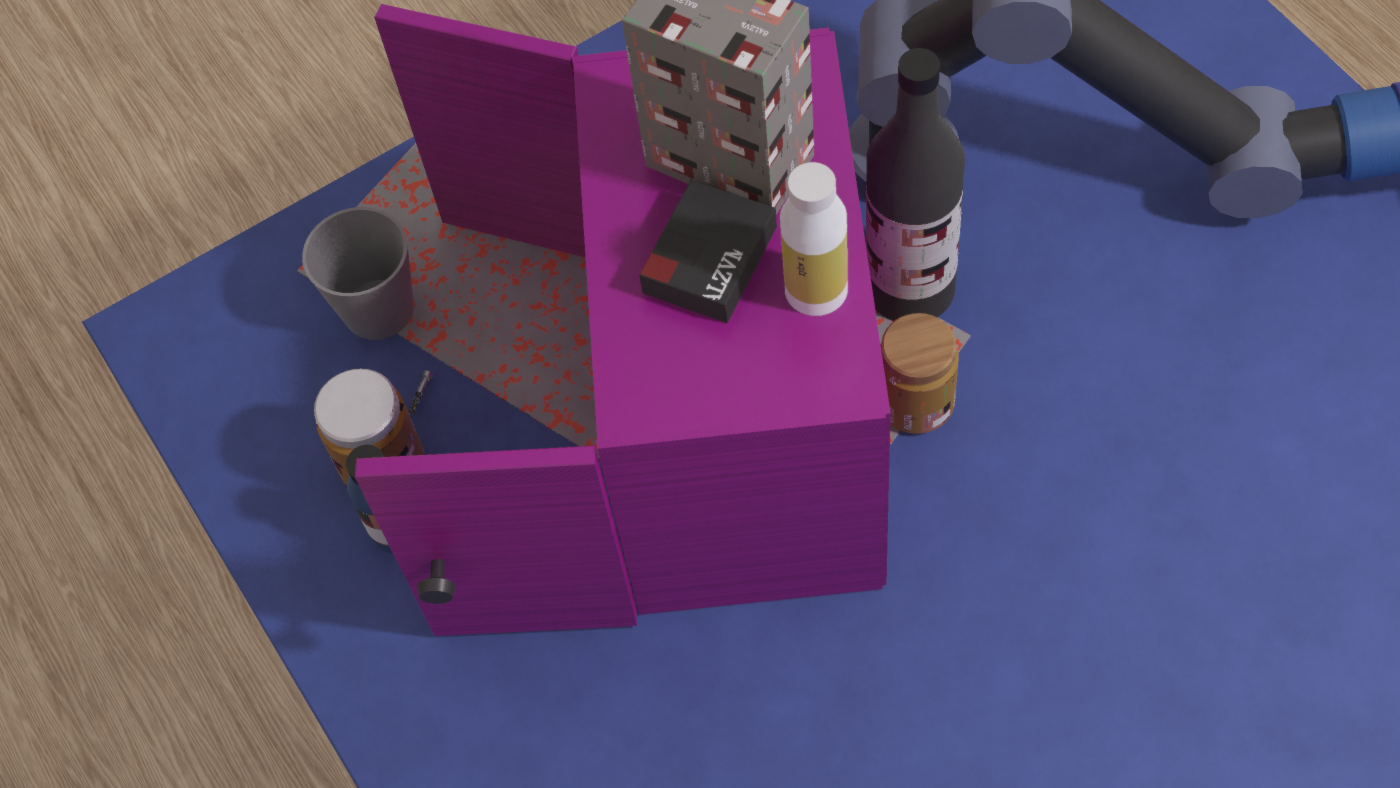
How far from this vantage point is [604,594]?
149.8 centimetres

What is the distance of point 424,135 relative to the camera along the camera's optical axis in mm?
1636

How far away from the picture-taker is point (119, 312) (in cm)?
173.9

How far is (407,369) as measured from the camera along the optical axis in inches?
66.51

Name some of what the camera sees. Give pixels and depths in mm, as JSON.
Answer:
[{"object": "box", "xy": [708, 251], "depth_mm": 1353}]

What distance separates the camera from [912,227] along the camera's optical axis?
1544 mm

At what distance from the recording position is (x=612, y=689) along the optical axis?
1.535 m

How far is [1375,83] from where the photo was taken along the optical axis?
9.380 feet

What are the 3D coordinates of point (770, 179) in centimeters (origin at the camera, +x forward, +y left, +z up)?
(135.0, -4.8, 14.6)

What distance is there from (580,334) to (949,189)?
14.10 inches

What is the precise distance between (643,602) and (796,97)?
1.423 ft

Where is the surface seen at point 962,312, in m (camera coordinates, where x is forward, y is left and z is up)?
(1.677, -0.222, 0.069)

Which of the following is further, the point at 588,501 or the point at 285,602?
the point at 285,602

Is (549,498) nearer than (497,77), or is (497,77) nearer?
(549,498)

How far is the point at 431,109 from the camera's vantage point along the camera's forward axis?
1.598 metres

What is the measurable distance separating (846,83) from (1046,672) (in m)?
0.588

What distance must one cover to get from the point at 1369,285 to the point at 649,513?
2.209 feet

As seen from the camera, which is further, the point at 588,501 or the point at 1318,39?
the point at 1318,39
